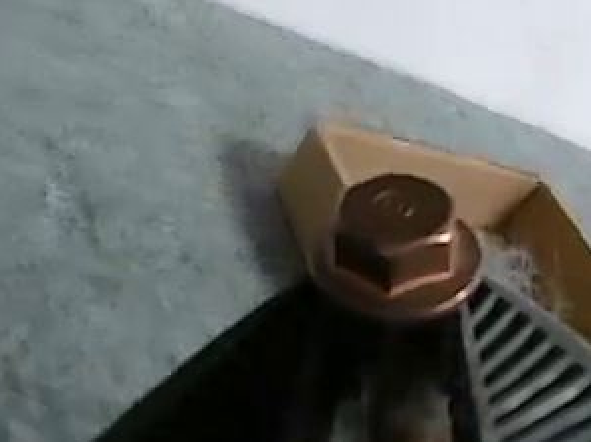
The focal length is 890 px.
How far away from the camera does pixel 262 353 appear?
0.114 meters

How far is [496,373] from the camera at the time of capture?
0.339 ft

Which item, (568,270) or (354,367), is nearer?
(354,367)

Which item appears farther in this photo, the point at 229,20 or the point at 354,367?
the point at 229,20

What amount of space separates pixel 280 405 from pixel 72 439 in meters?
0.163

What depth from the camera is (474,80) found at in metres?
0.587

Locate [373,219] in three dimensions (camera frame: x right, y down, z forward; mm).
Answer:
(10, 0, 115)

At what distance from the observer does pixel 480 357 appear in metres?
0.106

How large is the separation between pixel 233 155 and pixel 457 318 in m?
0.283

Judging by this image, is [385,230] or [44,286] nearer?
[385,230]

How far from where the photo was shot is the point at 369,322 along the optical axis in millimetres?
115

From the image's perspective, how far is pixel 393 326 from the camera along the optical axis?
0.114 metres

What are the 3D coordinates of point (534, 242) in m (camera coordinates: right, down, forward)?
(0.121, 0.012, 0.445)

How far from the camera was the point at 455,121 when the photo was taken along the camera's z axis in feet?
1.783

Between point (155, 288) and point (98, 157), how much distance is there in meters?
0.064

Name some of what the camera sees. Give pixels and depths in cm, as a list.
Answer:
- copper hex bolt [399,238]: 11.2 cm

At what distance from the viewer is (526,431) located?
9.4 centimetres

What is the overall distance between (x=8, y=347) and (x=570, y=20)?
1.433 ft
